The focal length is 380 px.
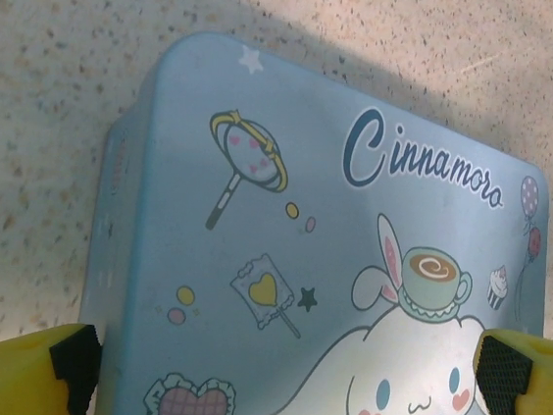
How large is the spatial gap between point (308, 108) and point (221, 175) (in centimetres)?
2.9

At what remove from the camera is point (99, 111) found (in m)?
0.137

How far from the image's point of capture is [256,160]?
0.284 feet

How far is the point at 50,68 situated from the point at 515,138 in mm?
325

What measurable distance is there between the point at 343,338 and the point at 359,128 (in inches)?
2.21

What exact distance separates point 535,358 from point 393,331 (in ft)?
0.131

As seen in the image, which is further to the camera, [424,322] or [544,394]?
[424,322]

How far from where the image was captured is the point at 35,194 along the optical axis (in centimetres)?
12.6

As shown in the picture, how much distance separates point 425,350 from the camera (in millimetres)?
115

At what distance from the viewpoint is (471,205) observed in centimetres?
13.0

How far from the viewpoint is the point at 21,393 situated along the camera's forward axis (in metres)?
0.068

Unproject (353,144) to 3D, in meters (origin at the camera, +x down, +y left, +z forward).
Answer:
(-0.017, -0.021, 0.102)

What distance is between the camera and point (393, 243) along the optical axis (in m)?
0.110

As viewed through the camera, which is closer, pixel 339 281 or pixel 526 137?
pixel 339 281

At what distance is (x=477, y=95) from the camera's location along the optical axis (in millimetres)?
277

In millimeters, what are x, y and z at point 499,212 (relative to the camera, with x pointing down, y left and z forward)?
(2, -83, 140)

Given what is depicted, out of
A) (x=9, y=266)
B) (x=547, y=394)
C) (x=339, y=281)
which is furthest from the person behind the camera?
(x=9, y=266)

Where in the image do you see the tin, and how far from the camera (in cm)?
[290, 247], 9.1 cm
